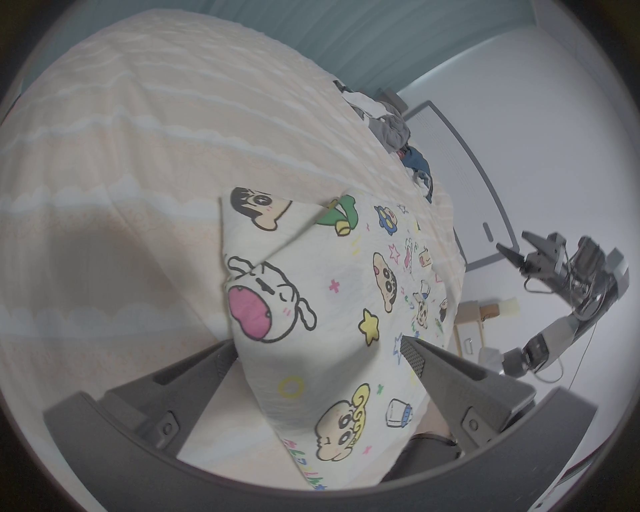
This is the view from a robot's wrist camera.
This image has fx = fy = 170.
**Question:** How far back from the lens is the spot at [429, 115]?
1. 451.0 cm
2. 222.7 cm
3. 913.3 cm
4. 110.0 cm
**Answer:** 4

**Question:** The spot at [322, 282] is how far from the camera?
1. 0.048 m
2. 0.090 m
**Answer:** 2

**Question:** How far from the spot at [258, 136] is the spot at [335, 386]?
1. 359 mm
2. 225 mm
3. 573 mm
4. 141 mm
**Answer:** 2

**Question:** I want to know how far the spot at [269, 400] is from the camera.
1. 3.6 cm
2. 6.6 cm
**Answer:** 2

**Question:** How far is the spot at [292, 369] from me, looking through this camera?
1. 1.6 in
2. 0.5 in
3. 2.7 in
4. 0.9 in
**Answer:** 3

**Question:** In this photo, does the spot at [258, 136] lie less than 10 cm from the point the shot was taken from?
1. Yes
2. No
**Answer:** 2

